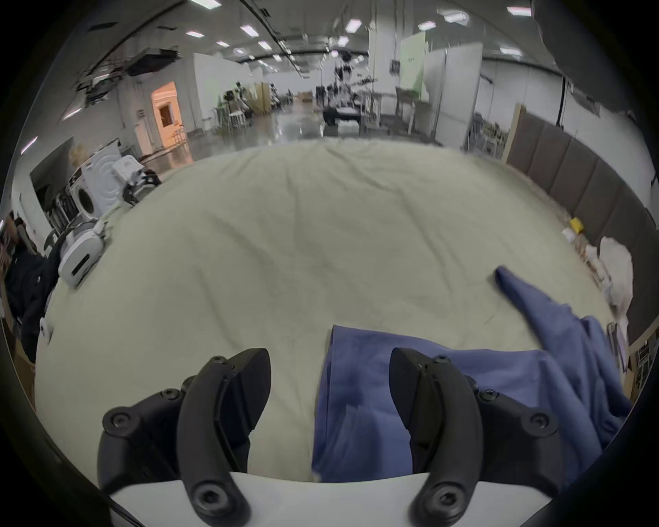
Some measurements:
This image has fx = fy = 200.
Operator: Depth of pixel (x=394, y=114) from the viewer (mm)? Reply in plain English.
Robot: Along the camera's viewing axis, pixel (x=394, y=114) is 3548 mm out.
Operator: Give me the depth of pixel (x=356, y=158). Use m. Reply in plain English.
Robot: From where the picture was taken, pixel (x=356, y=158) is about 0.473 m away.
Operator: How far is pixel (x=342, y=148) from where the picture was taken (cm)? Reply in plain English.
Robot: Along the camera's viewing axis, pixel (x=342, y=148) is 53.3 cm out.
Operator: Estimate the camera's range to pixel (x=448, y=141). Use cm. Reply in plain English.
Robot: Measured from the camera, pixel (x=448, y=141) is 211.7 cm away.
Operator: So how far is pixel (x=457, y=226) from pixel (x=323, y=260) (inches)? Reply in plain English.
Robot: The segment joining pixel (x=457, y=226) and pixel (x=323, y=260) has a length of 9.2 in.
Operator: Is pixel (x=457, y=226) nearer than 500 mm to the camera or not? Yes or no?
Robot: yes
